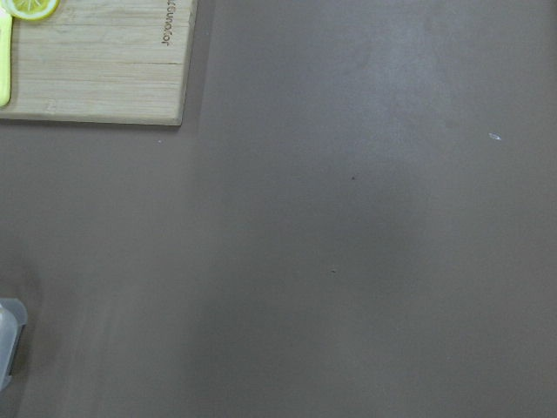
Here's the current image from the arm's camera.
### Which is further into the scene, the point at column 90, row 88 or the point at column 521, row 364?
the point at column 90, row 88

### Let me know the depth of the point at column 146, row 238. [cm]
42.2 centimetres

### How far does the point at column 248, row 254 lie from the point of view of this shot in cm?
40.9 centimetres

### How much distance separates the camera from the point at column 331, row 177 in cm?
41.4 centimetres

### what is distance of the point at column 261, row 358 to the camera
[cm]
39.0 centimetres

